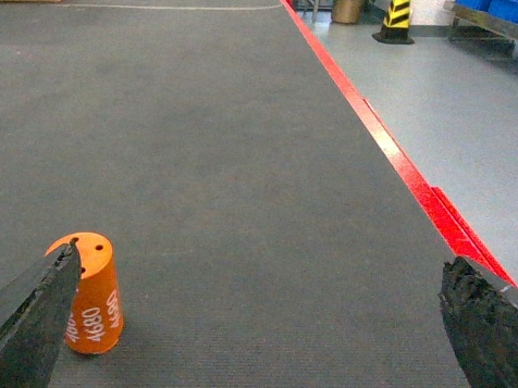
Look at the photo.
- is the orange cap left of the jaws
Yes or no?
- Yes
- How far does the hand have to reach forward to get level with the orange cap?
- Approx. 0.120 meters
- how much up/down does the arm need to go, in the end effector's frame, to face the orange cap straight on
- 0.151 meters down
